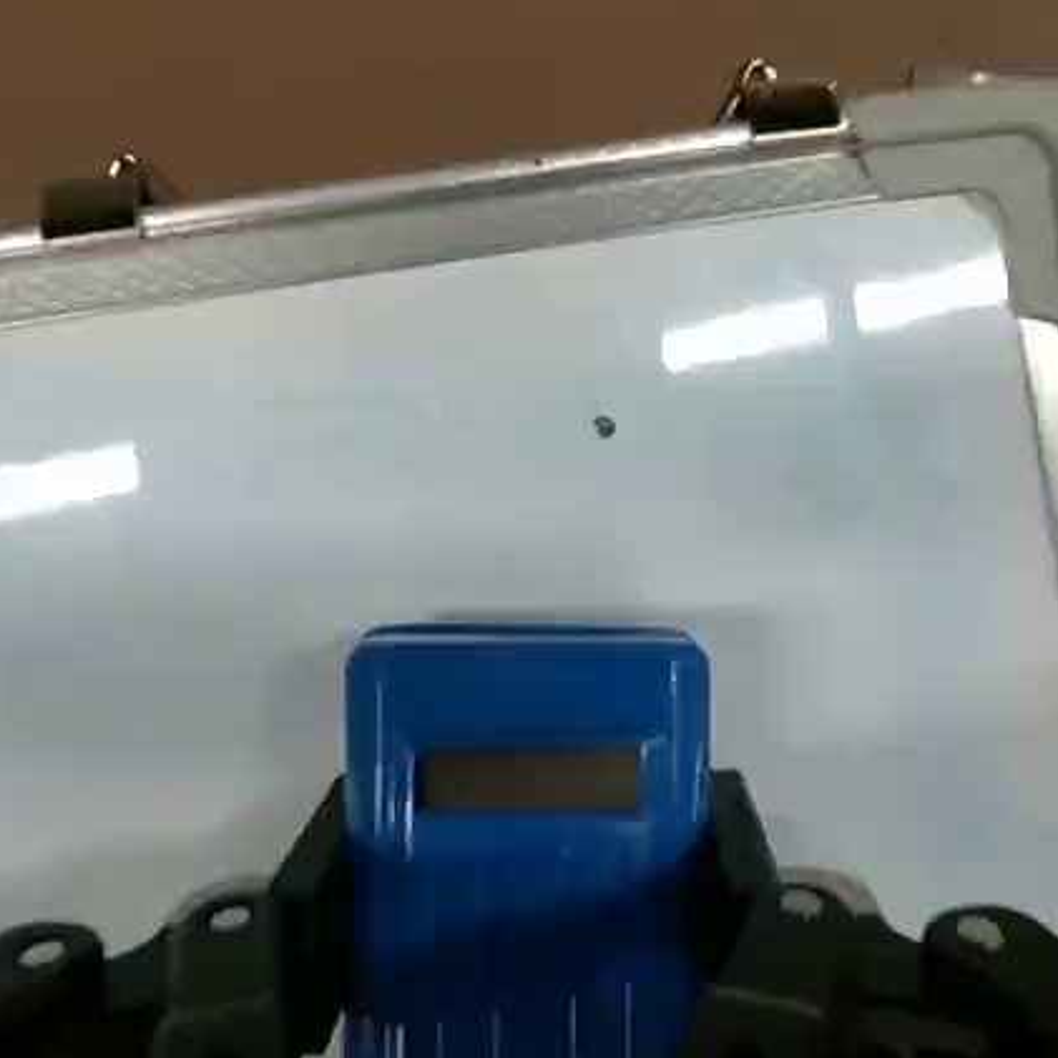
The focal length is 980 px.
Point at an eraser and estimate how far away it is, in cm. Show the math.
Position in the image: (526, 802)
Edge pixels: (353, 843), (697, 843)
Size in the image = 697 − 353 = 344 px
Real size ≈ 4.6 cm
Distance from the camera = focal length × real size ÷ size in the image = 980 × 4.6 ÷ 344 = 13.1 cm
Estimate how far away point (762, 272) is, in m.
0.171
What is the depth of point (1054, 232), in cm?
17.2
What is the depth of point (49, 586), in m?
0.165
